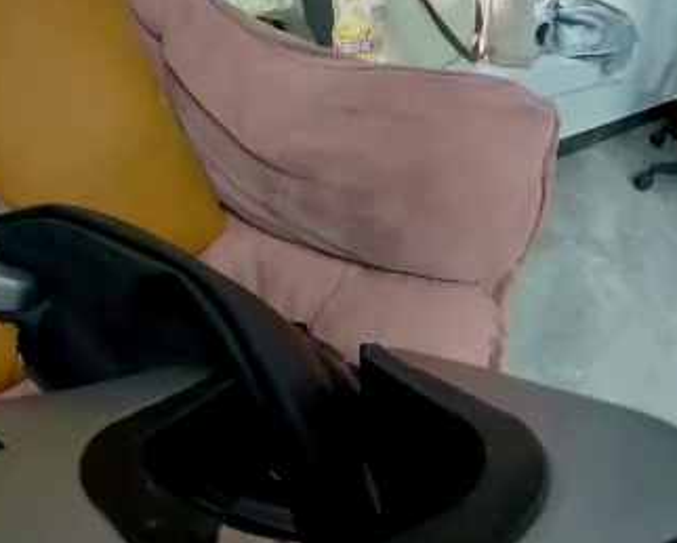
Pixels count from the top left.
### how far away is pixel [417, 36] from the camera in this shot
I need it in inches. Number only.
23.6

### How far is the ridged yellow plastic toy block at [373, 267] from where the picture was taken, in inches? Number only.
Ridged yellow plastic toy block not visible.

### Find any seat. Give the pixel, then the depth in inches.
[350, 161], 9.2 inches

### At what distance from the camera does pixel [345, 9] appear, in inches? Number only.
21.2

